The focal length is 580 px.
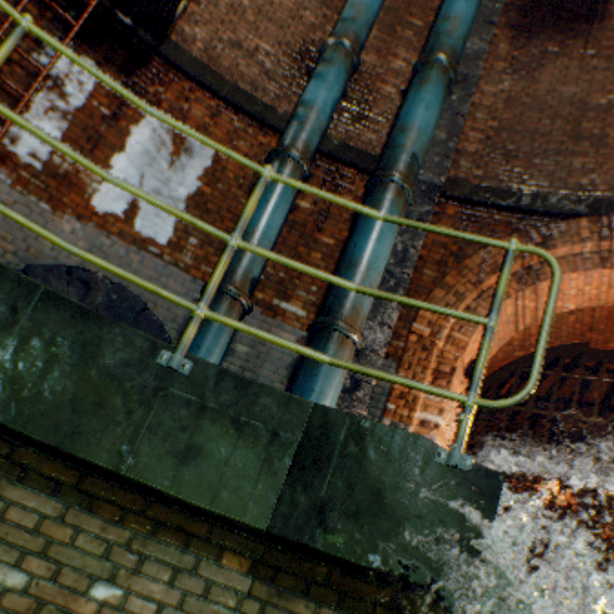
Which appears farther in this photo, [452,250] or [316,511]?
[452,250]

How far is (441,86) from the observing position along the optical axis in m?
8.36

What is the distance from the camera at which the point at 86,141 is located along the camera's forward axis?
701 cm

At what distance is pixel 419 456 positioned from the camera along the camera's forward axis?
2.73 metres

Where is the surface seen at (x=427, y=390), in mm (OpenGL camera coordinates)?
(591, -432, -2884)

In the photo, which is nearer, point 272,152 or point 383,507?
point 383,507

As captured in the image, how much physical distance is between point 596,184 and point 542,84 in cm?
203

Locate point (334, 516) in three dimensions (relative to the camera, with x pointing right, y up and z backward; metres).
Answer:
(0.12, -0.98, -2.59)

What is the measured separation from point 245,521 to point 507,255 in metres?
1.98

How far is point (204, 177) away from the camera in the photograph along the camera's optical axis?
7573 millimetres

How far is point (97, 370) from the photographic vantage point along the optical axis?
9.08 feet

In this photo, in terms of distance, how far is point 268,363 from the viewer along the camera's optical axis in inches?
265

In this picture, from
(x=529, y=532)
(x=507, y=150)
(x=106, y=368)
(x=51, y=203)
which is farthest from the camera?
(x=529, y=532)

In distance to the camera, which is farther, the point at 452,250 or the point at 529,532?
the point at 529,532

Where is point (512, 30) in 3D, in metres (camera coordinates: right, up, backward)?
(3.09, 4.06, -9.84)

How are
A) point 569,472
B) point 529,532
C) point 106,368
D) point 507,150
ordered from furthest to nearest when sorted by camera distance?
point 529,532 → point 569,472 → point 507,150 → point 106,368

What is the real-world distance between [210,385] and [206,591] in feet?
3.38

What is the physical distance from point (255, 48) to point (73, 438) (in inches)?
287

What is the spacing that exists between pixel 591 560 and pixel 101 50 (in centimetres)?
898

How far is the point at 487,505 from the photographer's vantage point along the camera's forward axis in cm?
256

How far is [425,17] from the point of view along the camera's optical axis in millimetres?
9888

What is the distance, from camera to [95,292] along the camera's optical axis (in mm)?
6248

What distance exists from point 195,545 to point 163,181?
5.38 meters
